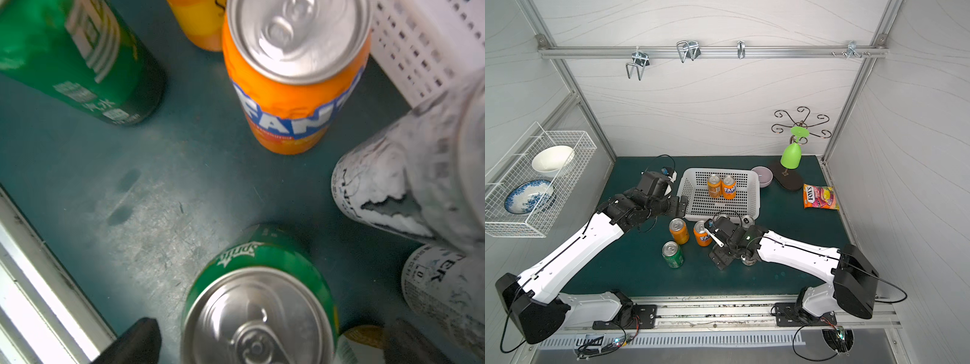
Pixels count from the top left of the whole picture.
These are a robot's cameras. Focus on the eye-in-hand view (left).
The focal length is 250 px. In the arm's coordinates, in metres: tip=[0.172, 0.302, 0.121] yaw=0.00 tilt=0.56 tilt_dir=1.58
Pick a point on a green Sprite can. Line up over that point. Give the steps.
Green Sprite can: pixel (258, 341)
Going straight down, the gripper lands at: (267, 334)
Gap right in the picture: about -0.003 m
Gap up in the picture: about 0.000 m
Picture right, in the arm's axes = (cos(yaw), sin(yaw)) = (cos(0.00), sin(0.00)) = (1.000, 0.000)
Picture up, in the arm's axes = (-sin(yaw), cos(yaw)) = (0.000, 1.000)
Move = gap right * picture right + gap up * picture up = -0.003 * (1.000, 0.000) + 0.000 * (0.000, 1.000) = (-0.003, 0.000) m
Goal = tip + move = (0.172, 0.302) + (-0.003, 0.000) = (0.169, 0.302) m
Distance to move = sqrt((-0.003)^2 + 0.000^2) = 0.003 m
Already lined up (within 0.02 m)? 0.003 < 0.02, so yes
